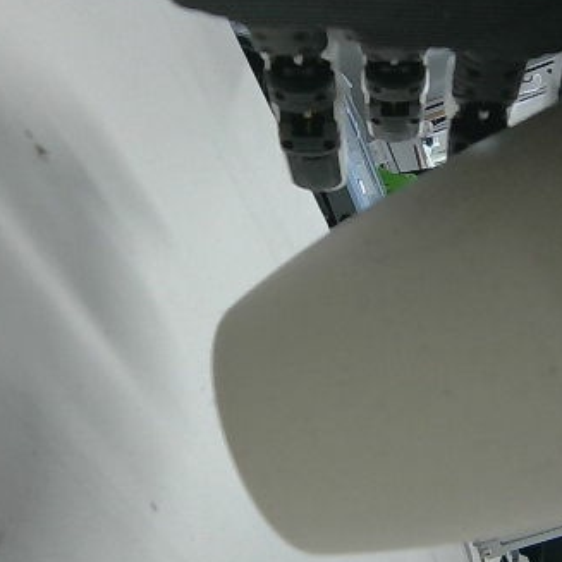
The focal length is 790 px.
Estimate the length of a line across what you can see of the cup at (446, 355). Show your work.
Physical size ~ 5.7 cm
Edges: (405, 189), (493, 539)
Size in the image = sqrt((493 - 405)**2 + (539 - 189)**2) = 361 px
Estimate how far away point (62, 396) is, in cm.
20.6
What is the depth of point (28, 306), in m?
0.205
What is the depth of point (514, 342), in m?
0.108
